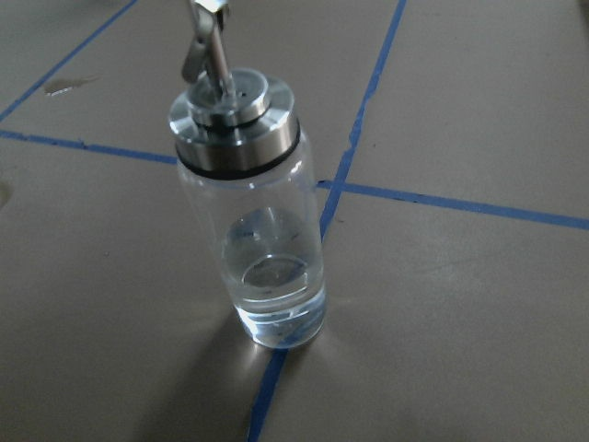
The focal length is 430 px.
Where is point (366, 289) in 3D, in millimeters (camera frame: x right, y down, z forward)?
(50, 49, 298)

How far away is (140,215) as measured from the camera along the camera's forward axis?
0.362 metres

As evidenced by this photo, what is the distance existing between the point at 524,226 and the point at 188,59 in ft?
0.904

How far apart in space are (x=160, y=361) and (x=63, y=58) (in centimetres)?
46.0

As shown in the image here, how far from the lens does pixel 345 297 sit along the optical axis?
0.295 m

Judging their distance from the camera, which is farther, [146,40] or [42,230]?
[146,40]

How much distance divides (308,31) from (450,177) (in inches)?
11.61

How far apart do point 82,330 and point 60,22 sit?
532 millimetres

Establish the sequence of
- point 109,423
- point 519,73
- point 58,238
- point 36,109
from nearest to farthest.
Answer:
point 109,423, point 58,238, point 519,73, point 36,109

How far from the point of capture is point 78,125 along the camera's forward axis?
45.3 cm

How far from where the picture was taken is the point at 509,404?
243 mm

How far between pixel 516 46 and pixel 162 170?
41.2cm

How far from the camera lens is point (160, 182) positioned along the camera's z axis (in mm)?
385

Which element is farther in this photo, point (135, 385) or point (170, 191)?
point (170, 191)

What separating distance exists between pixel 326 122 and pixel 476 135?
140 millimetres

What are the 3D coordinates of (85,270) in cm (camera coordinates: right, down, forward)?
(-16.3, 3.9, 33.0)

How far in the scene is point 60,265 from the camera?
0.334 m

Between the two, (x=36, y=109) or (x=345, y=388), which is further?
(x=36, y=109)

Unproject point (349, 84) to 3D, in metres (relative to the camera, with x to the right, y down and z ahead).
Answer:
(0.058, -0.146, 0.459)

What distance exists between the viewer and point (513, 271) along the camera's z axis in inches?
11.72

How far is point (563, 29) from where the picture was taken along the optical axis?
0.495m

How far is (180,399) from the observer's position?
260mm

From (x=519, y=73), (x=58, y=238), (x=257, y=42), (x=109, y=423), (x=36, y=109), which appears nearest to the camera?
(x=109, y=423)
